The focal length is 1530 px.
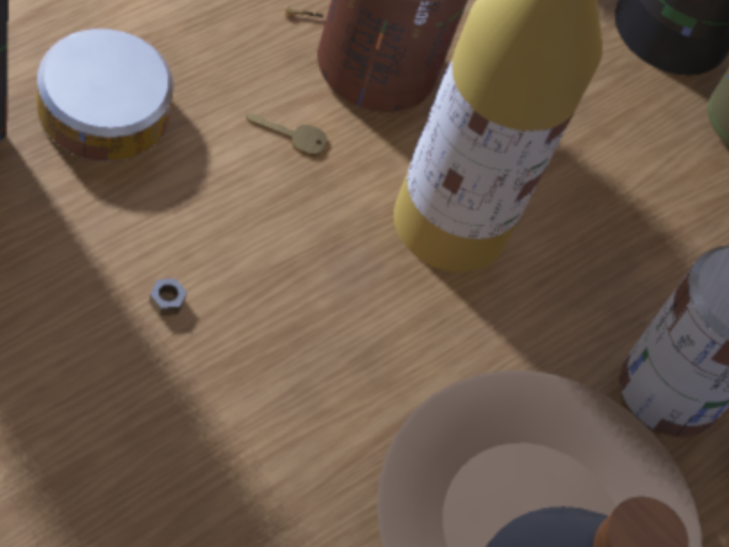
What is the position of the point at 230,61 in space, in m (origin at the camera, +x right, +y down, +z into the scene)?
(-0.090, -0.142, 1.025)

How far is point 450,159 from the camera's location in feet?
2.92

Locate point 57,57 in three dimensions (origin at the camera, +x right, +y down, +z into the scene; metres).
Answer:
(-0.192, -0.135, 0.954)

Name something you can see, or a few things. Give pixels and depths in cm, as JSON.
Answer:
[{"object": "can", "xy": [710, 341], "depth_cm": 85.1}]

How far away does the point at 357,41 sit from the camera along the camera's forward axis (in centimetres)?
97.3

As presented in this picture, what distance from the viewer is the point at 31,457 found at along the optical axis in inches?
33.46

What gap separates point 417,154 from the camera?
3.047 ft

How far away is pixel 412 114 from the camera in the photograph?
1.03 meters

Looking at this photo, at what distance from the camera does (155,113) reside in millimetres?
948

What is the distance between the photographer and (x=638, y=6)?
107.8 centimetres

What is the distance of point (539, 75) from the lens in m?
0.81
